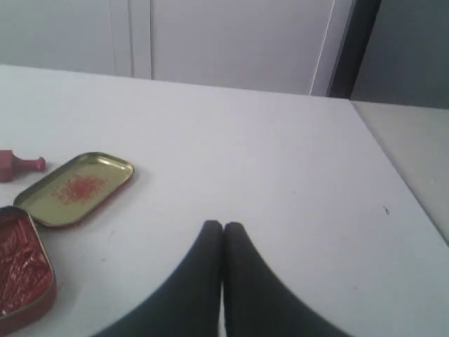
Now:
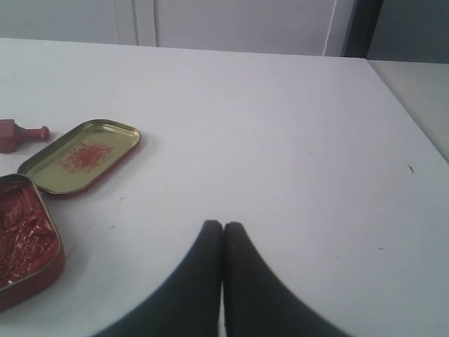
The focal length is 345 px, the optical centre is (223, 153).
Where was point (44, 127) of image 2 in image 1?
[41, 158]
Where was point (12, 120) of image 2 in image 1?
[11, 150]
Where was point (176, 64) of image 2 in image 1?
[170, 99]
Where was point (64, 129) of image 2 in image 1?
[60, 160]
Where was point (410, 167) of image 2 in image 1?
[386, 209]
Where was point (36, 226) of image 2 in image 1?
[31, 258]
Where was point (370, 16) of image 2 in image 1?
[354, 59]
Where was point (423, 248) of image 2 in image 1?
[394, 289]
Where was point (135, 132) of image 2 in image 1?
[129, 165]
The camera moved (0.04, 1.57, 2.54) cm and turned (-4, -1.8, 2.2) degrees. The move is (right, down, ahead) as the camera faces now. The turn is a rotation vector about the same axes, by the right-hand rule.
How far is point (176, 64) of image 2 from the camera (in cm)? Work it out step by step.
Match in image 1: (170, 99)
Lens distortion: small
Without the rotation = (170, 99) rotated by (4, 1.8, -2.2) degrees = (178, 76)
Disparity in y = 76 − 64 = 12 px
Pixels from centre = 76 − 153 = -77 px
Depth = (focal length × move down − pixels from centre × move ahead) ÷ disparity = (345 × 1.57 − (-77) × 2.54) ÷ 12 = (541.65 − (-195.58)) ÷ 12 = 737.23 ÷ 12 = 61.4 cm
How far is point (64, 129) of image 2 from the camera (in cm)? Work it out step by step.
Match in image 1: (60, 160)
Lens distortion: small
Without the rotation = (60, 160) rotated by (4, 1.8, -2.2) degrees = (73, 142)
Disparity in y = 142 − 129 = 13 px
Pixels from centre = 142 − 153 = -11 px
Depth = (focal length × move down − pixels from centre × move ahead) ÷ disparity = (345 × 1.57 − (-11) × 2.54) ÷ 13 = (541.65 − (-27.94)) ÷ 13 = 569.59 ÷ 13 = 43.8 cm
